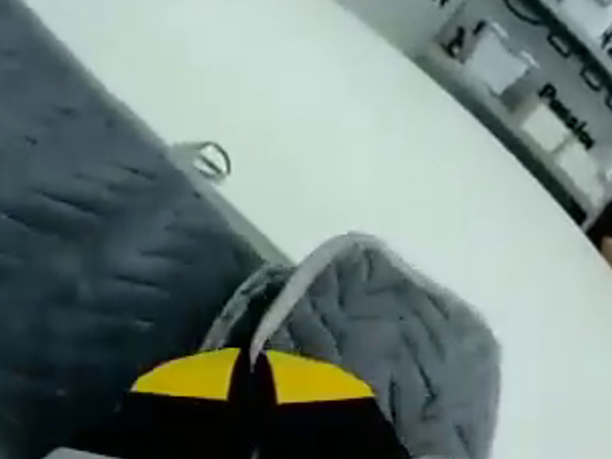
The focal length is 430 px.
Question: Where along the depth axis is the point at (380, 197), counting from the camera? (in inches)
Answer: 13.4 inches

Question: Where along the depth axis is the point at (176, 57), counting from the camera? (in inches)
Answer: 10.8 inches

Question: Where along the depth axis is the point at (467, 253), counting from the camera? (in inches)
Answer: 15.0 inches

Question: Where along the depth axis is the point at (471, 243), counting from the camera? (in inches)
Answer: 15.8 inches

Question: Where along the depth axis is the point at (386, 7), counting from the camera? (in inches)
Answer: 87.4 inches

